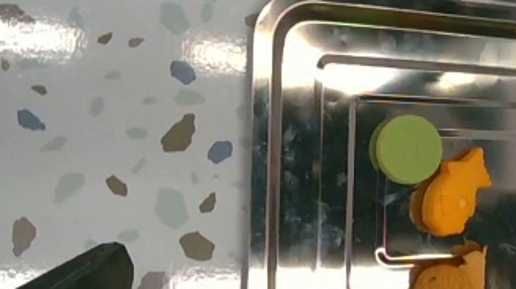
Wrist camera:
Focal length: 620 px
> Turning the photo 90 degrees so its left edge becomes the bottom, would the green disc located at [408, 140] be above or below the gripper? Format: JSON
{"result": "above"}
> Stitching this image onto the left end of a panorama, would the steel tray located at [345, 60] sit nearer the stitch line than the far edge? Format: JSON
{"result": "yes"}
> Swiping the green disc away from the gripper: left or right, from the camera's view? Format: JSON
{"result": "right"}
